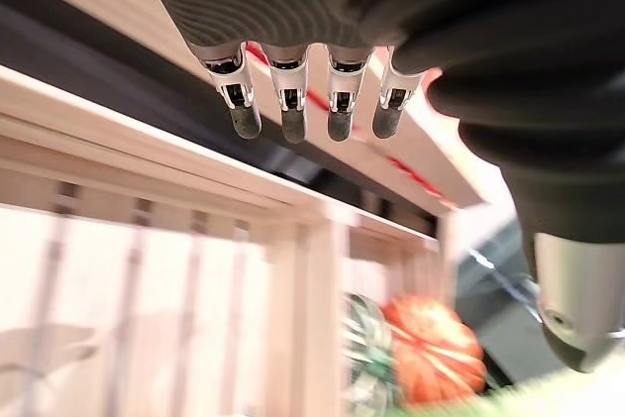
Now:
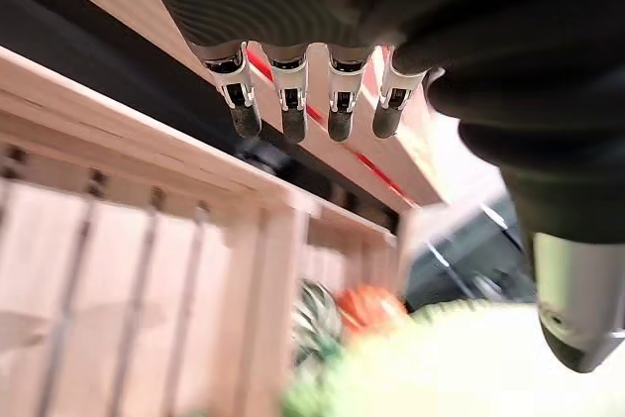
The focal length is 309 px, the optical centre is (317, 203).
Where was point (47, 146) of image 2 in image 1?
[95, 180]
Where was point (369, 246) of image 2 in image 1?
[410, 253]
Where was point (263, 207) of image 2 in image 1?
[301, 222]
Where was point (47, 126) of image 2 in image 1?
[94, 161]
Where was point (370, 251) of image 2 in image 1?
[411, 259]
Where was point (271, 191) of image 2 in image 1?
[307, 205]
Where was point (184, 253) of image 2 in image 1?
[228, 273]
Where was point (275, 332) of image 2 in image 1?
[326, 349]
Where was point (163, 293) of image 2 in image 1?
[212, 315]
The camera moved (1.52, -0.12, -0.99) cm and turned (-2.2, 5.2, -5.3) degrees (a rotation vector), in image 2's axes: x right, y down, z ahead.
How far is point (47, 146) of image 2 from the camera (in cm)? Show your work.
In image 1: (95, 180)
Lens distortion: small
Corrected for the turn = (95, 180) rotated by (2.2, -5.2, 5.3) degrees = (52, 142)
Parallax in x = 52 - 47 = 5 px, too small to triangulate
Depth ~ 32.3 cm
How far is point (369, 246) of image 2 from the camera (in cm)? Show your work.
In image 1: (410, 253)
Lens distortion: small
Corrected for the turn = (410, 253) rotated by (2.2, -5.2, 5.3) degrees = (375, 247)
Parallax in x = 375 - 369 = 6 px, too small to triangulate
Depth ~ 88.4 cm
